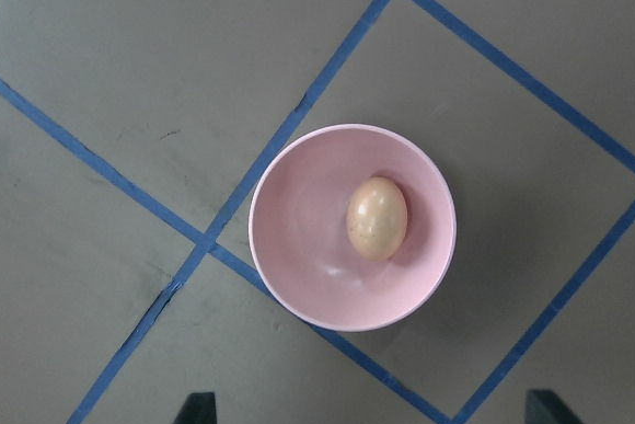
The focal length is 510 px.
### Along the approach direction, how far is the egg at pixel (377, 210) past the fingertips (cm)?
Something like 20.8 centimetres.

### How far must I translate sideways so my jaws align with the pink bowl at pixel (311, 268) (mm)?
Probably 25 millimetres to the left.

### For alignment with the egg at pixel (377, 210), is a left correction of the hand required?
Nope

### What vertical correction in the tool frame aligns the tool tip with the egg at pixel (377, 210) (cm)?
It's 4.3 centimetres up.

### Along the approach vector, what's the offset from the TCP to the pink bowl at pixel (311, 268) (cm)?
Estimated 21.4 centimetres.

